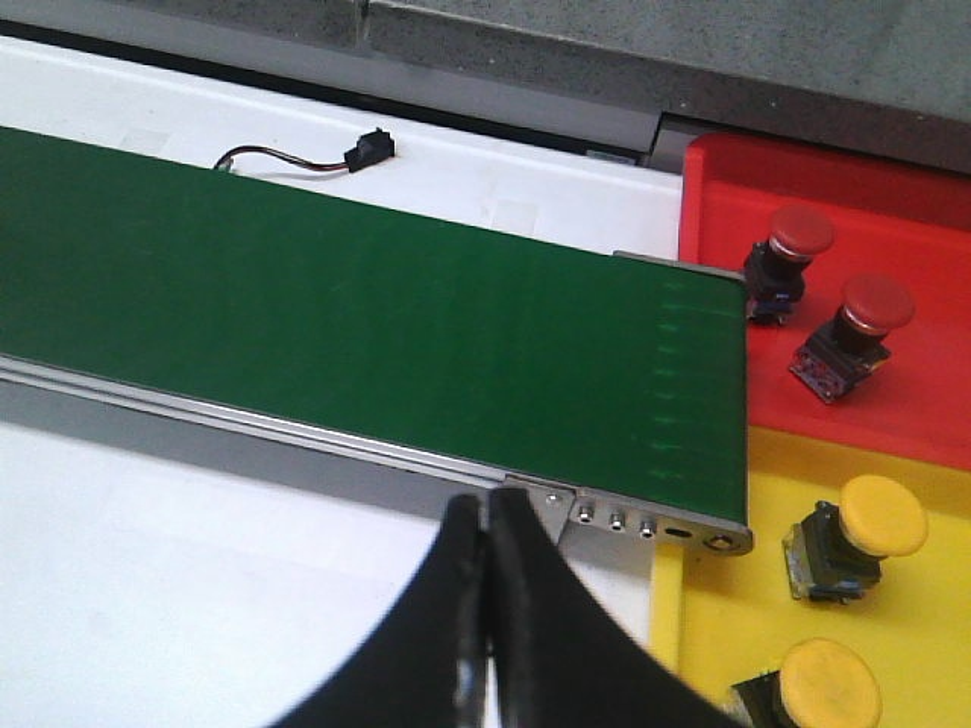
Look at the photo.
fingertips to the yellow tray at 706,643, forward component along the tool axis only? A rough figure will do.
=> About 20 centimetres
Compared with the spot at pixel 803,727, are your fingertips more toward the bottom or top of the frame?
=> Top
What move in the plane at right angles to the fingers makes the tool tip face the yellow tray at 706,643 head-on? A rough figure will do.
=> Right: 11 centimetres / down: 19 centimetres
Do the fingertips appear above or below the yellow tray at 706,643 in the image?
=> Above
